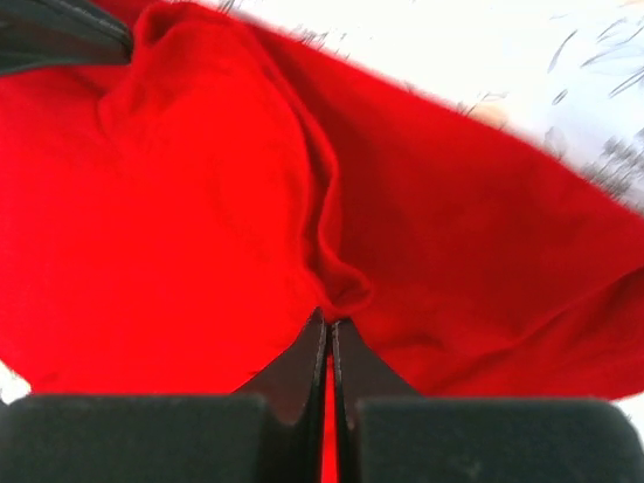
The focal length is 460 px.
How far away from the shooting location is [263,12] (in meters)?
0.18

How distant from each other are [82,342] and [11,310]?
7.8cm

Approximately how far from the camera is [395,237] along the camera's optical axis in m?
0.18

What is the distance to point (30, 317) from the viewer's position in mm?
337

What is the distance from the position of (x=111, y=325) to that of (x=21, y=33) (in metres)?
0.19

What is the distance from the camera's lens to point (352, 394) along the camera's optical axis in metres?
0.08

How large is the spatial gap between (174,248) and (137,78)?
85 mm

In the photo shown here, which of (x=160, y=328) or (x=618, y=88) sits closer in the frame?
(x=618, y=88)

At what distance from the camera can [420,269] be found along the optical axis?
0.18 m

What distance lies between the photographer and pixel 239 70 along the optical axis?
0.615 feet

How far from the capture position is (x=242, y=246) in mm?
217

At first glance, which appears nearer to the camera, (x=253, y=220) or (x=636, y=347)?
(x=636, y=347)

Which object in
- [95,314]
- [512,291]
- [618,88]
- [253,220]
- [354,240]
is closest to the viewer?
[618,88]

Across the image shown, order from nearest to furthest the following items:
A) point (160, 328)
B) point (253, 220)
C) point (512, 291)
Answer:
1. point (512, 291)
2. point (253, 220)
3. point (160, 328)

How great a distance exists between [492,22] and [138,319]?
242 mm

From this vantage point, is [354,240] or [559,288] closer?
[559,288]

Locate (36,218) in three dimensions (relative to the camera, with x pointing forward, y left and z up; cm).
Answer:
(29.2, 17.9, 1.5)

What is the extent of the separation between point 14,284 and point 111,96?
199mm

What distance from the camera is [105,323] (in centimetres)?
29.6

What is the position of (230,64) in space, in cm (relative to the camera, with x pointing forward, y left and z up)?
(18.8, 3.7, 7.1)

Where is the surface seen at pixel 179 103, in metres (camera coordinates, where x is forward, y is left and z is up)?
(0.202, 0.061, 0.059)

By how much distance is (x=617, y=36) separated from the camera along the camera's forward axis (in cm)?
13.4

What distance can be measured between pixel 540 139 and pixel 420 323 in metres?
0.08
